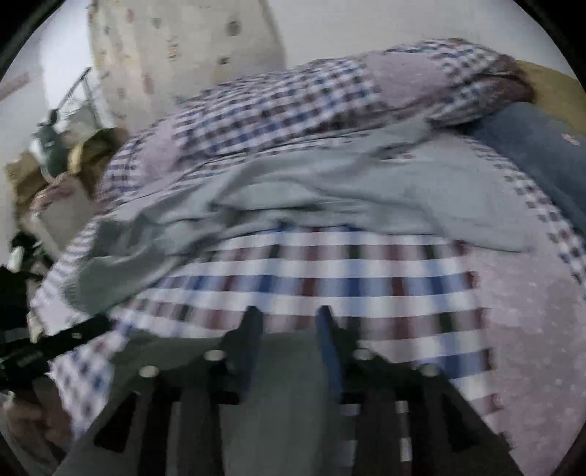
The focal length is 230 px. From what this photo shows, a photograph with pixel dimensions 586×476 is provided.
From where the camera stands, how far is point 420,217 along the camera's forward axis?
26.8 centimetres

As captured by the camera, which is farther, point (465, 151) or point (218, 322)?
point (465, 151)

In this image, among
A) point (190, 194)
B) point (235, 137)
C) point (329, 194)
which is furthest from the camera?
point (235, 137)

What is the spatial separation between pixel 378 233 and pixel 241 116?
1.788 feet

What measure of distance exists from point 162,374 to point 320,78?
2.311ft

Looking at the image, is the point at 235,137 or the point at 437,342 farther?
the point at 235,137

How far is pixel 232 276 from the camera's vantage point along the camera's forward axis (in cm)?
27.8

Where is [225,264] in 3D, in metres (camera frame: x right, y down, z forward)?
(-0.086, 0.014, 0.297)

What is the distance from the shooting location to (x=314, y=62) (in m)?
0.57

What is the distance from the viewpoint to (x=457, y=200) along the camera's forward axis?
266mm

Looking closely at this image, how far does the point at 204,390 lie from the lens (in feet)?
0.20

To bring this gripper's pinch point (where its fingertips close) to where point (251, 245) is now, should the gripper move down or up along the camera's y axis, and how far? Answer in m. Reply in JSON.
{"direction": "up", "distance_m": 0.049}

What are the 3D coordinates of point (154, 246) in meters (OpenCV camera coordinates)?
(-0.231, -0.014, 0.337)

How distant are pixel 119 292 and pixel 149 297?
0.275 ft

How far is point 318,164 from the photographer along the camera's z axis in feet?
1.27

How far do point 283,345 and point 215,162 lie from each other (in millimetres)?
637

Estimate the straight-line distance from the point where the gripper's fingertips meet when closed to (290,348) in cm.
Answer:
5.6

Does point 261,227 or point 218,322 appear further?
point 261,227

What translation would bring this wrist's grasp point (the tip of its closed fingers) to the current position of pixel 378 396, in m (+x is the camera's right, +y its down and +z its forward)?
(0.027, 0.008, -0.073)

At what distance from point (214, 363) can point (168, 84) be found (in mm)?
1397

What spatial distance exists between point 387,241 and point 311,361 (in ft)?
0.59

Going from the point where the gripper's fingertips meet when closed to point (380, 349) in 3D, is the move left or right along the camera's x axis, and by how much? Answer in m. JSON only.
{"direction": "right", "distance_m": 0.083}

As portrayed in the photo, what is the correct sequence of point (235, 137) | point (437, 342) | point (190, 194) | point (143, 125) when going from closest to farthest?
point (437, 342) → point (190, 194) → point (235, 137) → point (143, 125)

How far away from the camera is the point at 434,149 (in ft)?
1.42

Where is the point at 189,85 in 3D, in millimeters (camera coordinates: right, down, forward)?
(-525, -891, 857)

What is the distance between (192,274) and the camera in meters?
0.30

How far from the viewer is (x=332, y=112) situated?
0.50 metres
